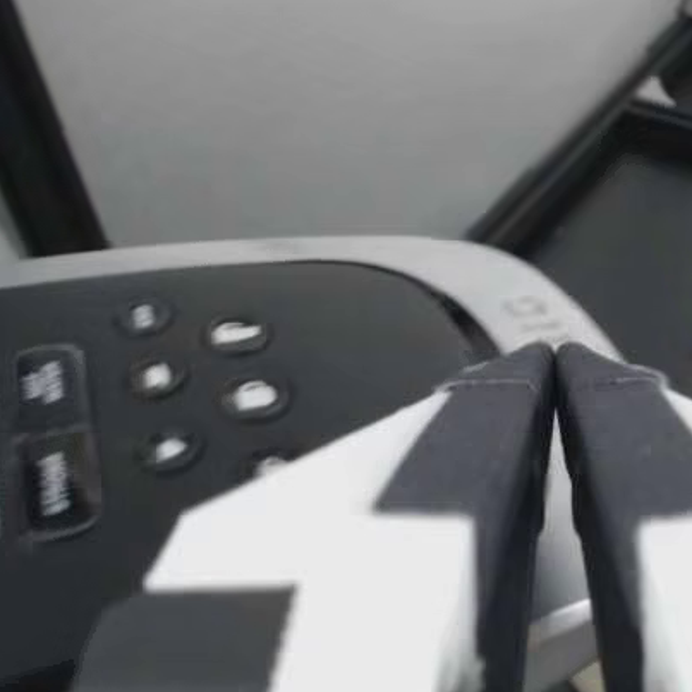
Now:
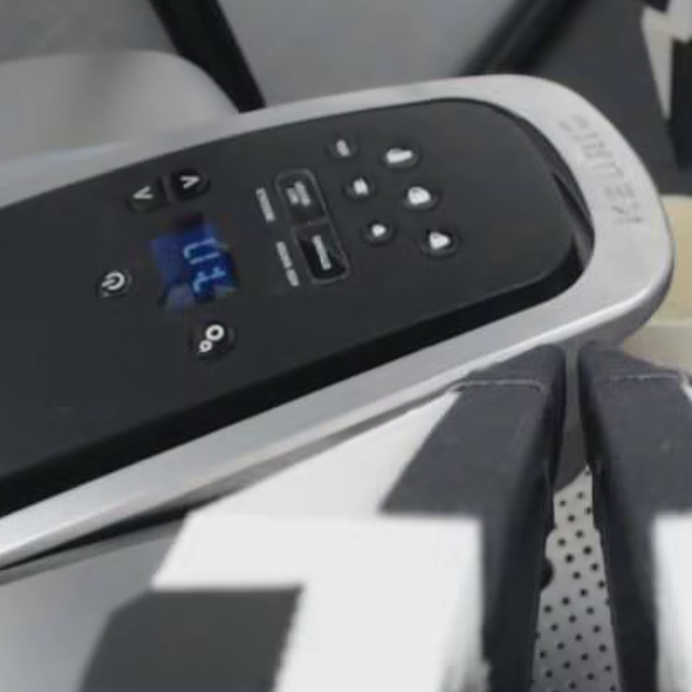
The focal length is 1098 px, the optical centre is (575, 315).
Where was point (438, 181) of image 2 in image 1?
[291, 368]
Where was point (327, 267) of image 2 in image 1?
[58, 508]
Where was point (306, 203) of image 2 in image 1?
[54, 399]
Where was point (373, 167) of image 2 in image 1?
[189, 348]
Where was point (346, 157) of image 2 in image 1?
[145, 330]
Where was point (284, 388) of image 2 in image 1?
out of view
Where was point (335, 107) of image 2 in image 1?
[151, 260]
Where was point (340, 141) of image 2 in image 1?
[143, 306]
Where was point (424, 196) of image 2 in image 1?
[266, 396]
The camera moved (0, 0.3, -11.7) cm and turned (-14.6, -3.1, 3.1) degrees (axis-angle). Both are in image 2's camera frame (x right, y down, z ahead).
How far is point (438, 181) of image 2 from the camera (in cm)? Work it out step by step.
Same point in image 1: (291, 368)
Lens distortion: small
Without the rotation = (291, 368) rotated by (14.6, 3.1, -3.1) degrees = (345, 100)
Shift in x = 345 − 438 = -93 px
Pixels from centre = 345 − 575 = -230 px
Depth = (focal length × move right − pixels from centre × move ahead) ÷ shift = (1098 × 0 − (-230) × (-11.7)) ÷ (-93) = (0 − 2691) ÷ (-93) = -2691 ÷ (-93) = 28.9 cm
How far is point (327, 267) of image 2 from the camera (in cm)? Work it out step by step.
Same point in image 1: (58, 508)
Lens distortion: small
Without the rotation = (58, 508) rotated by (14.6, 3.1, -3.1) degrees = (139, 250)
Shift in x = 139 − 327 = -188 px
Pixels from centre = 139 − 575 = -436 px
Depth = (focal length × move right − pixels from centre × move ahead) ÷ shift = (1098 × 0 − (-436) × (-11.7)) ÷ (-188) = (0 − 5101.2) ÷ (-188) = -5101.2 ÷ (-188) = 27.1 cm
